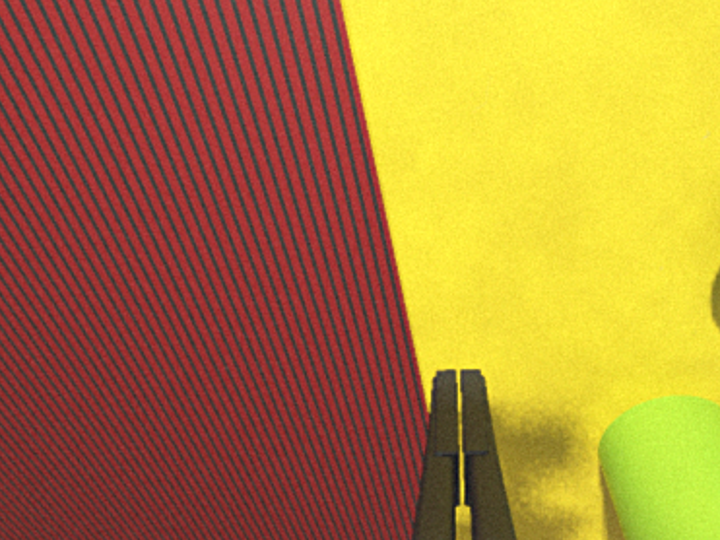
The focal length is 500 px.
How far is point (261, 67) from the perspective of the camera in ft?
3.573

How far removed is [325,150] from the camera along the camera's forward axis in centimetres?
115.0

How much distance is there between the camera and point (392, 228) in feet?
0.792

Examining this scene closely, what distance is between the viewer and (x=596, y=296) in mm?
241

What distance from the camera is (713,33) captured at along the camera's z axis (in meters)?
0.179

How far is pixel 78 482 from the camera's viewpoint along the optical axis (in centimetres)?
185.1

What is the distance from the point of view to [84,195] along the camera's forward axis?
1300mm

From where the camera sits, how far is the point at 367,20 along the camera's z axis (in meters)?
0.201

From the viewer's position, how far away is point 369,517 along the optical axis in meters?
1.771

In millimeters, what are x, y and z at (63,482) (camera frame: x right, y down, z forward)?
(-966, 719, 1860)
